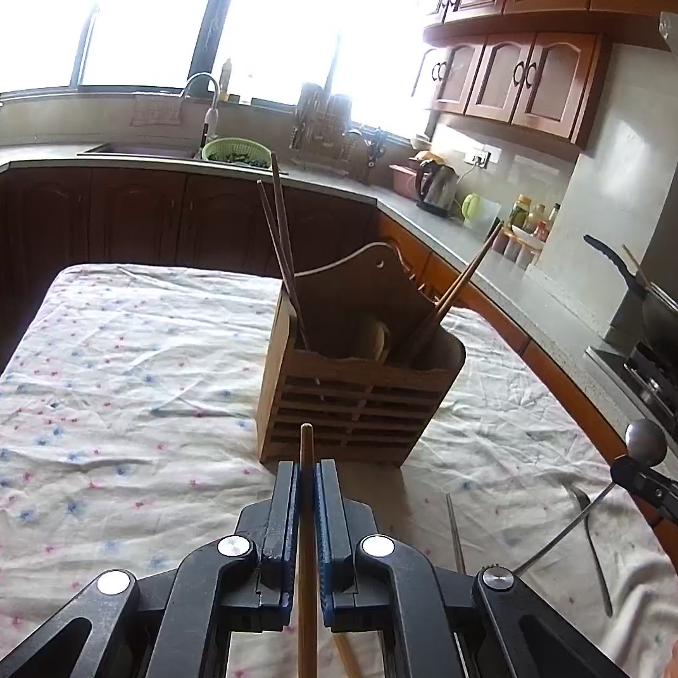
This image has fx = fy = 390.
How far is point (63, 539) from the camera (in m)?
0.222
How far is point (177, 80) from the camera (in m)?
1.514
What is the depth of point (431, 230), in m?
1.138
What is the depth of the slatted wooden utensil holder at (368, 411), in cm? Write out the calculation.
Real size: about 18.7 cm
Opposite edges: (359, 461), (363, 248)
Size in pixels = sqrt((363 - 359)^2 + (461 - 248)^2) = 213 px
Depth = focal length * real size / size in pixels = 390 * 18.7 / 213 = 34.2 cm
